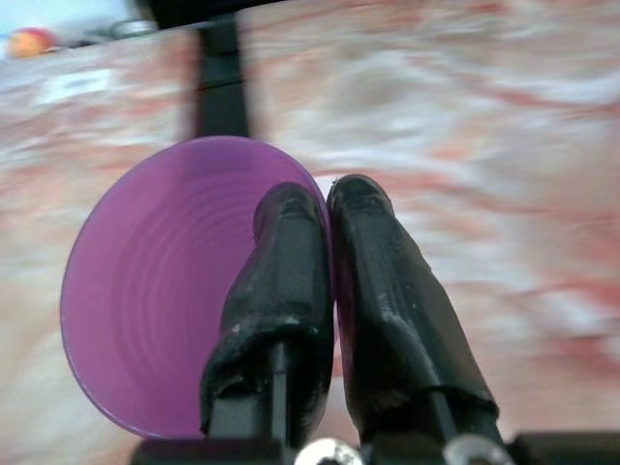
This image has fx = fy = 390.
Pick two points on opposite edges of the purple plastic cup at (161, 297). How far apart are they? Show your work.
Actual size ≈ 7.9 cm
Opposite edges: (96, 405), (256, 141)
Apparent size = √((256 - 96)² + (405 - 141)²) = 309 px
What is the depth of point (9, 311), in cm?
24.8
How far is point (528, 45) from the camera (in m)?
0.437
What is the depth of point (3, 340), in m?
0.230
